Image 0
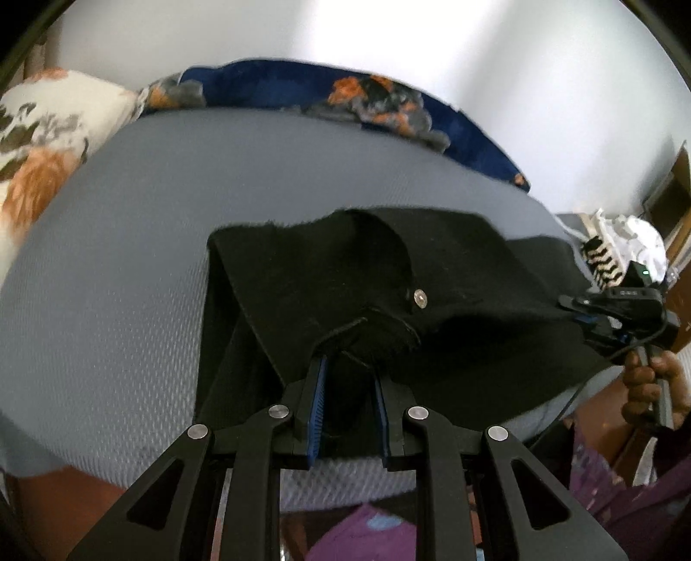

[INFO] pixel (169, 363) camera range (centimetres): 16.4
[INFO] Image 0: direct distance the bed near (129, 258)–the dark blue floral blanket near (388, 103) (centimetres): 53.3
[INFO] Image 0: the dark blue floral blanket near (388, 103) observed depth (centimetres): 45.3
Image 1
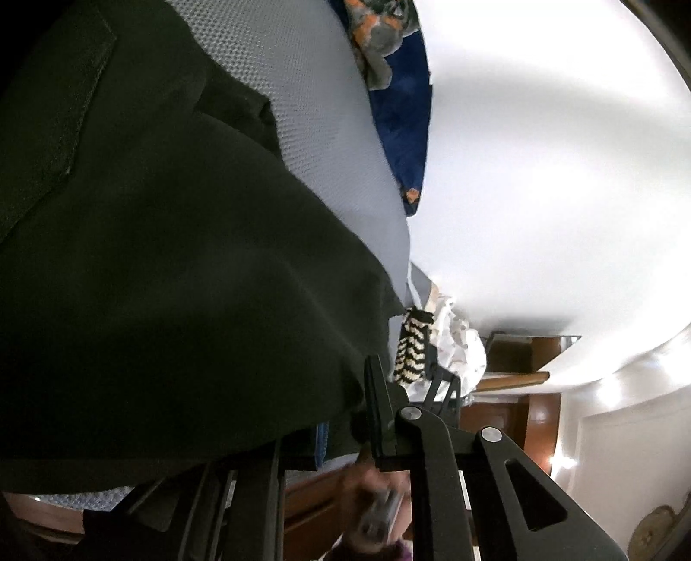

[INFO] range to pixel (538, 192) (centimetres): 55.8
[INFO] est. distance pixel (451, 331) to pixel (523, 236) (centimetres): 60.8
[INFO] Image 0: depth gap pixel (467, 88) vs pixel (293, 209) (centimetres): 18.5
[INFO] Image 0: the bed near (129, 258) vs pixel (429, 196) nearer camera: bed near (129, 258)
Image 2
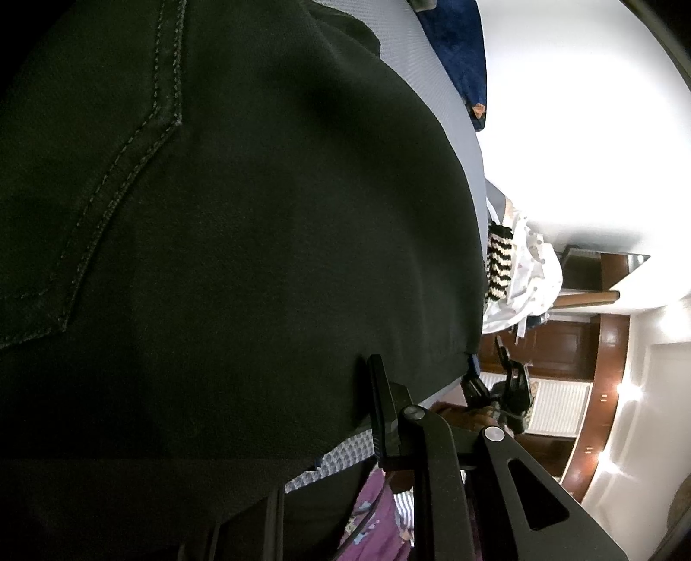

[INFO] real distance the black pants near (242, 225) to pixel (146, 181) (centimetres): 3.9
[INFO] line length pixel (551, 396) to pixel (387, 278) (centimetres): 383.9
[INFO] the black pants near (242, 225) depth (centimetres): 8.7
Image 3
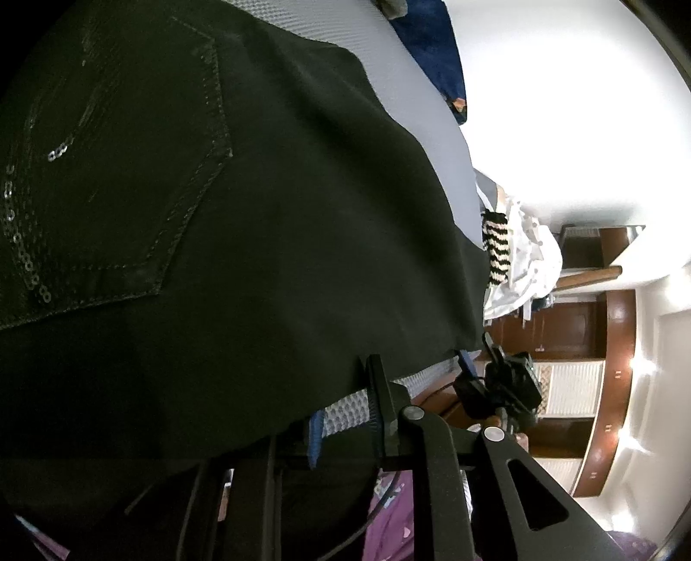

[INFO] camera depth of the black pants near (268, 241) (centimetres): 10.9
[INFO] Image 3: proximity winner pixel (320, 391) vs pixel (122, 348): pixel (122, 348)
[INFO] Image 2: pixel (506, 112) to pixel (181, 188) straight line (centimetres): 78.5
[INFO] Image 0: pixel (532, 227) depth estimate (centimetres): 52.3
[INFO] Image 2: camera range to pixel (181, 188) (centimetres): 7.0
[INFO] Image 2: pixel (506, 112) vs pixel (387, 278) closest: pixel (387, 278)
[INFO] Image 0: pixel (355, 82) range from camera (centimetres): 41.7
